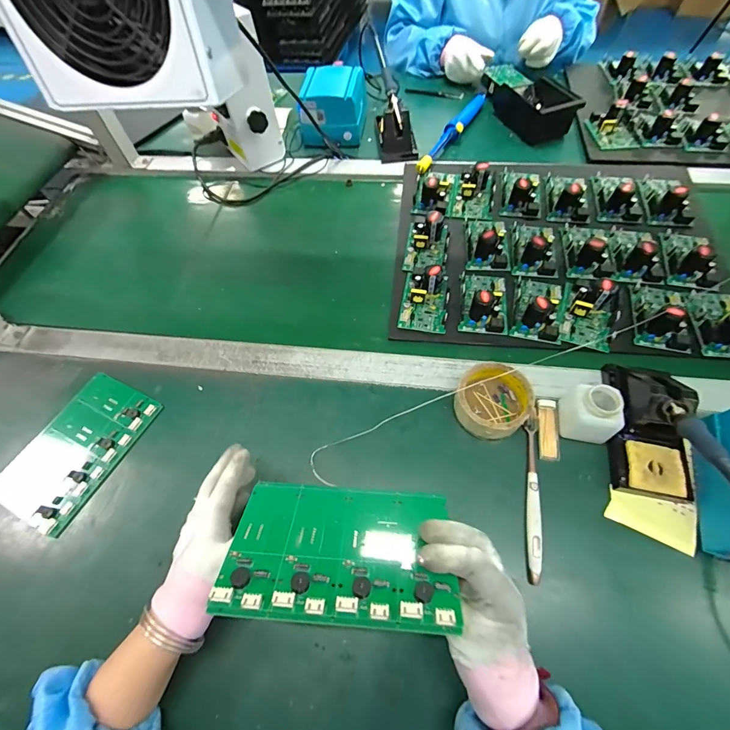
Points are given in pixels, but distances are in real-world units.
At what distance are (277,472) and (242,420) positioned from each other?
3.44 inches

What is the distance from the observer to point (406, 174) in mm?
733

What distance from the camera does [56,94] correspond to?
0.302 meters

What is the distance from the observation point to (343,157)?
810mm

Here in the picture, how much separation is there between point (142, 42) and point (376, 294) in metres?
0.390

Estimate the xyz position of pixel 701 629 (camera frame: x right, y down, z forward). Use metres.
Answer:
(0.341, 0.268, 0.375)

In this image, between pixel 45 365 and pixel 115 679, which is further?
pixel 45 365

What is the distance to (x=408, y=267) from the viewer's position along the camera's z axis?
0.614 meters

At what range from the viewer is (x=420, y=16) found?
0.961 m

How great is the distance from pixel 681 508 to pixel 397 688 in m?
0.358

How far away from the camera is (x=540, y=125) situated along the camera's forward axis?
765mm

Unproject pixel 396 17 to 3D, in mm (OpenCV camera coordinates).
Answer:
(83, -920, 999)

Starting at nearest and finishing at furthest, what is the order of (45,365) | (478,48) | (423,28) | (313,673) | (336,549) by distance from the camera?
(336,549)
(313,673)
(45,365)
(478,48)
(423,28)

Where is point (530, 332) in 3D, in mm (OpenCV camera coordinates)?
(238, -46, 538)

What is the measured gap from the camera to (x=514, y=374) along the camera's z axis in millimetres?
451

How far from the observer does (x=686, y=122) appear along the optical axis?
74.7 cm

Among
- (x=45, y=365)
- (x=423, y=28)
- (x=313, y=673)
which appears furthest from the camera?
(x=423, y=28)

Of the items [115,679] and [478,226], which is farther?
[478,226]

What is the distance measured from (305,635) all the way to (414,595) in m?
0.166

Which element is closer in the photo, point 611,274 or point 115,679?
point 115,679

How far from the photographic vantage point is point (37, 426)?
1.655ft

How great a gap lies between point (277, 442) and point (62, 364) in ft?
1.192

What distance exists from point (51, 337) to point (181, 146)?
0.563m
